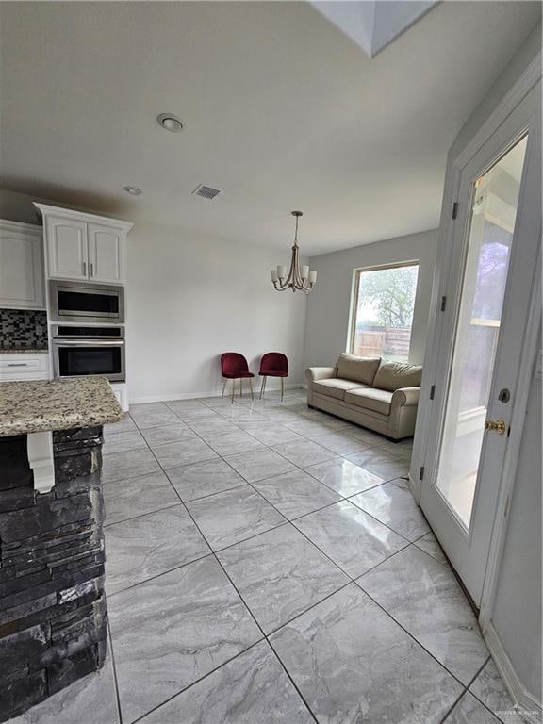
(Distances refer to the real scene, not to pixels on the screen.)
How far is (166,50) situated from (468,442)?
8.51 ft

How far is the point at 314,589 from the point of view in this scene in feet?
4.88

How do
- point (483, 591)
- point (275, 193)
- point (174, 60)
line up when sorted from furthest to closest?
point (275, 193) > point (174, 60) > point (483, 591)

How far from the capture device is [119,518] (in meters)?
1.93

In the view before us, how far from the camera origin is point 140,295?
4.28 metres

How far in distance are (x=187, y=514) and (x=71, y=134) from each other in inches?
112

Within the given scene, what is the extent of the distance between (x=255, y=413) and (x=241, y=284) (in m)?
2.23

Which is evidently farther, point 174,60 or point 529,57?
point 174,60

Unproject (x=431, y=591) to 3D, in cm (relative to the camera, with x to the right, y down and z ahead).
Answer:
(79, 114, 150)

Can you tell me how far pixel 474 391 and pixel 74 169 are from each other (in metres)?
3.65

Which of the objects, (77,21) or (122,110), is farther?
(122,110)

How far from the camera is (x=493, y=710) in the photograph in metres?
1.04

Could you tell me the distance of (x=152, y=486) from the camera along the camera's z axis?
231 centimetres

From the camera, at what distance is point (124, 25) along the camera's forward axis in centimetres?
139

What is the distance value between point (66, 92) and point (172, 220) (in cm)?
232

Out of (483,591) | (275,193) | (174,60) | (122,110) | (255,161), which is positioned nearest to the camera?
(483,591)

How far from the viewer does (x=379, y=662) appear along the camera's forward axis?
46.3 inches

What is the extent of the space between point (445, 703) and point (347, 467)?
1.76m

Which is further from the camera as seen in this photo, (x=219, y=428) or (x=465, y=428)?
(x=219, y=428)

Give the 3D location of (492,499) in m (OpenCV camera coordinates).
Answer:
(0.96, 0.60, 1.31)

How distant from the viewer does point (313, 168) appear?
8.43ft

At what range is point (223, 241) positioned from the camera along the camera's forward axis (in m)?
4.87

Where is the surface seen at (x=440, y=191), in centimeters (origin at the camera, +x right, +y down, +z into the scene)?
(163, -164, 292)
